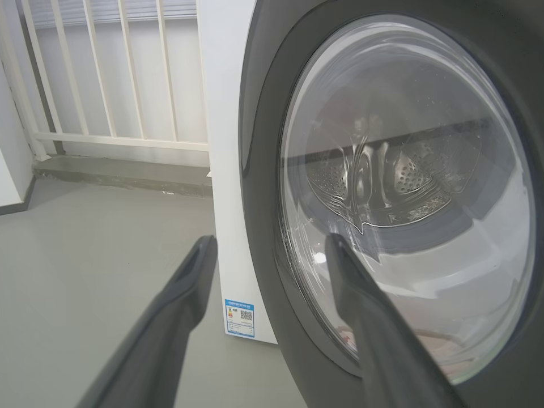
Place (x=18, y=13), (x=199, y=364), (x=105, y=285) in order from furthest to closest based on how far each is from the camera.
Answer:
1. (x=18, y=13)
2. (x=105, y=285)
3. (x=199, y=364)

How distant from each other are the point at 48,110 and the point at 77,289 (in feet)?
4.163

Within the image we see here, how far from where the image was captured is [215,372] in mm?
613

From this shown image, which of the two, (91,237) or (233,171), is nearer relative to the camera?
(233,171)

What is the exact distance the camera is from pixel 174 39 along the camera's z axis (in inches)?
51.02

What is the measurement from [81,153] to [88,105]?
366 mm

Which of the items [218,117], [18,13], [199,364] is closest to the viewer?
[218,117]

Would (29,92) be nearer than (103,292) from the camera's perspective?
No

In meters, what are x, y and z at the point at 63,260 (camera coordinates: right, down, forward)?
(-0.771, 0.210, 0.998)

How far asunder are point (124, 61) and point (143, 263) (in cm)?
104.6

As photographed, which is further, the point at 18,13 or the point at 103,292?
the point at 18,13

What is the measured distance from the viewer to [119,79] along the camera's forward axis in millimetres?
1439

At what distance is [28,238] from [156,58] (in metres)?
0.994

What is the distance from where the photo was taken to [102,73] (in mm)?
1416

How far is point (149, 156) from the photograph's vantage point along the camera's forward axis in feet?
5.498

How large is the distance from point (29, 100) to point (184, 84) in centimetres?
94.7

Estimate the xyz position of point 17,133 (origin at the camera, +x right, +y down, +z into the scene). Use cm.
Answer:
(-137.8, -38.5, 146.9)

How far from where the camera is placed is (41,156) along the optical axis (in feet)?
5.444

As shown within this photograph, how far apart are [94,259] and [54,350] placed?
15.94 inches

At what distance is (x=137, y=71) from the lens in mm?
1404

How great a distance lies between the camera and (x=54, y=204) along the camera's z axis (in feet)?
4.737

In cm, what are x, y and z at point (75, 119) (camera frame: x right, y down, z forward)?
(-113.7, -48.7, 159.6)

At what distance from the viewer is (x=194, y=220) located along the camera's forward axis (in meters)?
1.297
